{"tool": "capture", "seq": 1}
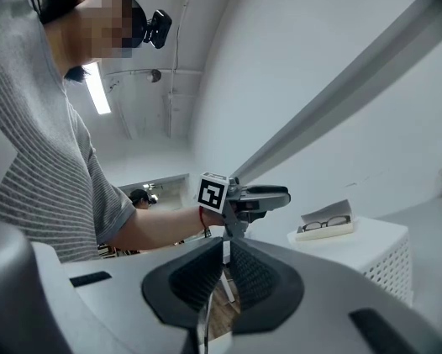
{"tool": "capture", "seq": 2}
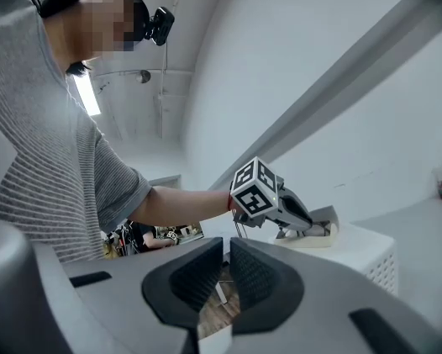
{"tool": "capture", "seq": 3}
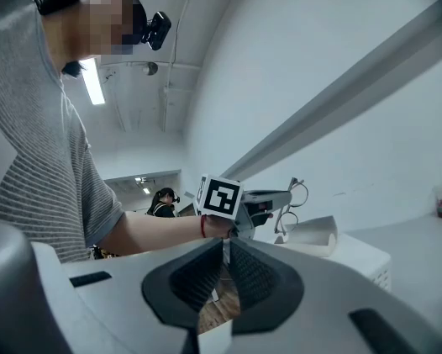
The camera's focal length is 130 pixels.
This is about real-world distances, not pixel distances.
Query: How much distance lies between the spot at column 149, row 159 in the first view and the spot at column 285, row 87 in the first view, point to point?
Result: Approximately 121in
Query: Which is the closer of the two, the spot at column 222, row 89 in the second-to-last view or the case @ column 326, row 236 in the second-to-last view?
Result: The case @ column 326, row 236 in the second-to-last view
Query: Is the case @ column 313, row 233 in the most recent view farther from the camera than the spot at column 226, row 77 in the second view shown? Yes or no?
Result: No
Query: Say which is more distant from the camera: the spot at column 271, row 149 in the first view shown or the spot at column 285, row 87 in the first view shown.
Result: The spot at column 271, row 149 in the first view shown
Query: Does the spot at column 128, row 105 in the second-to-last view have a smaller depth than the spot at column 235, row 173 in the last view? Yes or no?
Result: No
